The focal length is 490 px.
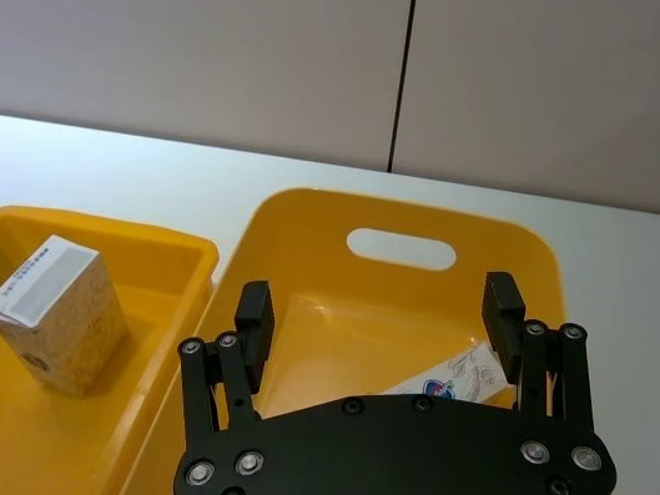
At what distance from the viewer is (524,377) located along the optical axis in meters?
0.14

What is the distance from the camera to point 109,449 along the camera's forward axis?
0.27 meters

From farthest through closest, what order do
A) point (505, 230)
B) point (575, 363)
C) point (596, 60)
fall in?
point (596, 60), point (505, 230), point (575, 363)

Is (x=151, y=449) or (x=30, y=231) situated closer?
(x=151, y=449)

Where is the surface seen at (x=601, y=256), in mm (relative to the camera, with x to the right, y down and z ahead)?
(263, 9, 458)

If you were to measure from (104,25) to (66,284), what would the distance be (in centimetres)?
31.4

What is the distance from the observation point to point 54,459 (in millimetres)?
328

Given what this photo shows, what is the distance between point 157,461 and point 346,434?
0.556 feet

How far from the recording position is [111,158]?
54.9 centimetres

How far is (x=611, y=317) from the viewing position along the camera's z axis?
1.361 feet

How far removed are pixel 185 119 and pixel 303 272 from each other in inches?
10.37

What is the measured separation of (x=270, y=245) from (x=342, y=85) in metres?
0.20

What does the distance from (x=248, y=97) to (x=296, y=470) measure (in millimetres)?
456

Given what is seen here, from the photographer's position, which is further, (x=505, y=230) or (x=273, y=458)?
(x=505, y=230)

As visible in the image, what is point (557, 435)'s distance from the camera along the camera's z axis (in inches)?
4.22

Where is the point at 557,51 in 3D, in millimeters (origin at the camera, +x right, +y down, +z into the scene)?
(186, -161, 388)

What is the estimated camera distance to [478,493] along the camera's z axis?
0.320 ft

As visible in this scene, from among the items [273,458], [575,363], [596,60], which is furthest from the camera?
[596,60]

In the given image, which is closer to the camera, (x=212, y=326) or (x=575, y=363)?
(x=575, y=363)

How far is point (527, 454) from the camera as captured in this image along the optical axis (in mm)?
104

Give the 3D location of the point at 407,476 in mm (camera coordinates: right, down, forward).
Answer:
(16, 48, 102)

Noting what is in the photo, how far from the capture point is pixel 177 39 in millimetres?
480

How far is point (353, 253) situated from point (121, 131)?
0.37 metres
